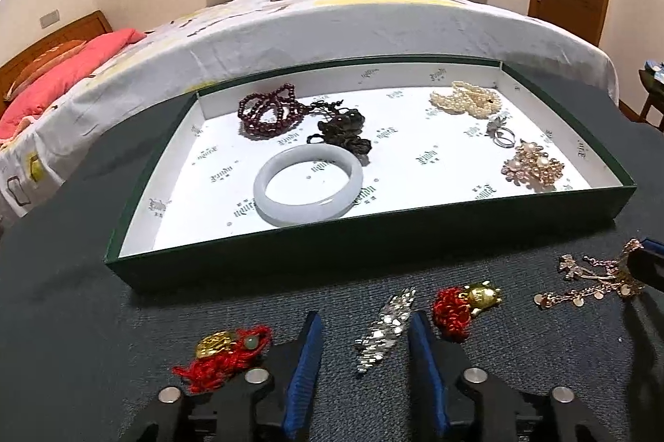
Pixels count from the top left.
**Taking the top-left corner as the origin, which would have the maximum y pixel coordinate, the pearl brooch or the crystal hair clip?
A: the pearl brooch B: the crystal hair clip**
B

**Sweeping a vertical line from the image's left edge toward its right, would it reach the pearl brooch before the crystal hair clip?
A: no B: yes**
A

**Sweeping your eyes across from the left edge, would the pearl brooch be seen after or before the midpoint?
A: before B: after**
B

